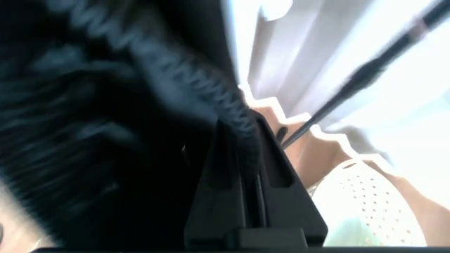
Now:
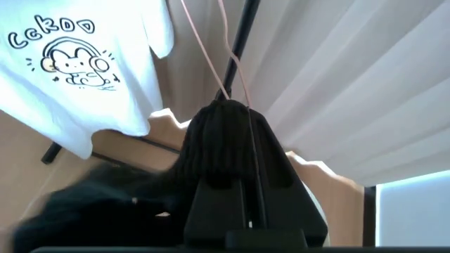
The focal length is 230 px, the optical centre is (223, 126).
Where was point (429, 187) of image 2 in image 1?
out of view
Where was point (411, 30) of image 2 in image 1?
out of view
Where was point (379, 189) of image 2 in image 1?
out of view
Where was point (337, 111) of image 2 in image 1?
out of view
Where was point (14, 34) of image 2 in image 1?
out of view
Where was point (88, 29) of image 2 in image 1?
out of view
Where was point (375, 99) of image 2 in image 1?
out of view
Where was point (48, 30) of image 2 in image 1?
out of view
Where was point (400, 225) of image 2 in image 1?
out of view
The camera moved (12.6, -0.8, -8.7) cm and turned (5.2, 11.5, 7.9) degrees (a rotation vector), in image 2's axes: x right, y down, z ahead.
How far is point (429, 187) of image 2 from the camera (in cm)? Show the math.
Same point in image 1: out of view, so can't triangulate
Estimated depth ≈ 100.4 cm
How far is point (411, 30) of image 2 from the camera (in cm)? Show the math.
Same point in image 1: out of view, so can't triangulate
Estimated depth ≈ 54.1 cm
